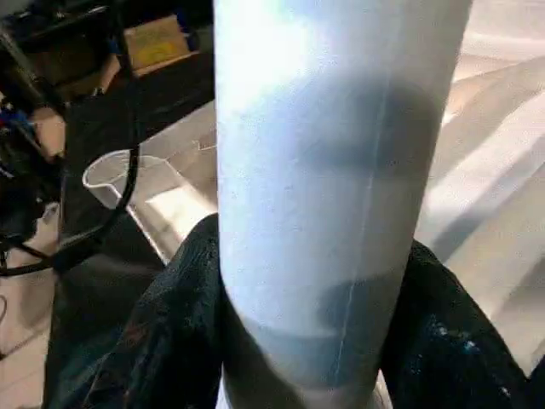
Of the surface at column 206, row 117 and the surface at column 235, row 90, the one in front from the camera's view is the surface at column 235, row 90.
Of the surface at column 265, row 357 and the surface at column 377, row 83, the one in front from the camera's view is the surface at column 377, row 83.
The distance from the camera to the leg at column 331, row 171 is 0.053 m.
Relative to the camera, the surface at column 417, row 363 sits at a depth of 0.068 m.
Along the camera's viewing axis, the surface at column 278, row 358 is 0.071 m out.
Seen from the camera, the surface at column 385, row 244 lies at a depth of 0.061 m.
The distance of the leg at column 331, row 171 from the surface at column 235, row 90 is about 0.020 m.
